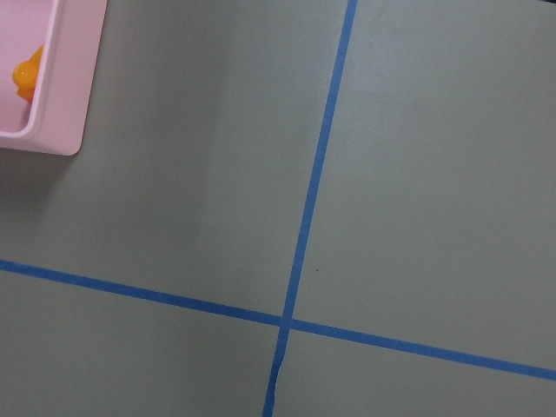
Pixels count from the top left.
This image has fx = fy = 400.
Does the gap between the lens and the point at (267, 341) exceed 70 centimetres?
no
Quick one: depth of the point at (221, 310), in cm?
Roughly 40 centimetres.
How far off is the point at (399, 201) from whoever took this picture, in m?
The depth is 0.42 metres.
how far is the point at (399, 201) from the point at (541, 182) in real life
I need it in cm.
16 centimetres or so.
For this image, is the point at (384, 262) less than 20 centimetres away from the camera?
no
